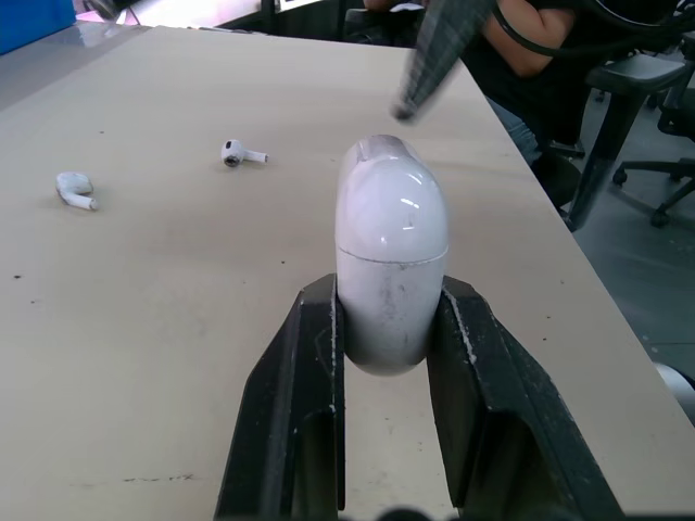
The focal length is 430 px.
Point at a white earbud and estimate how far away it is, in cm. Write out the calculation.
Position in the image: (235, 152)
Edges: (222, 153), (264, 153)
Apparent size = 264 - 222 = 42 px
Physical size ≈ 2.6 cm
Depth = focal length * physical size / apparent size = 430 * 2.6 / 42 = 26.6 cm
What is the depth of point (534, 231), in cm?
24.0
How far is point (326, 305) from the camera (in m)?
0.076
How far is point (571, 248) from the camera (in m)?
0.229
